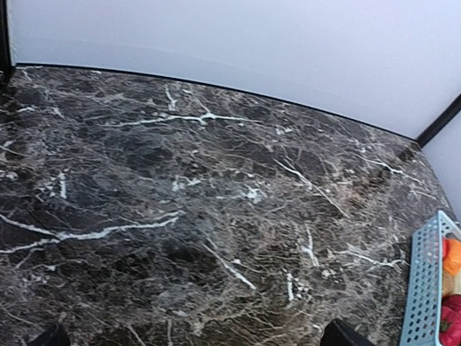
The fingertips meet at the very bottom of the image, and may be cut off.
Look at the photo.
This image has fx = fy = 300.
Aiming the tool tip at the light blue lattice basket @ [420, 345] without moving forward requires 33.4 cm to the right and 25.1 cm down.
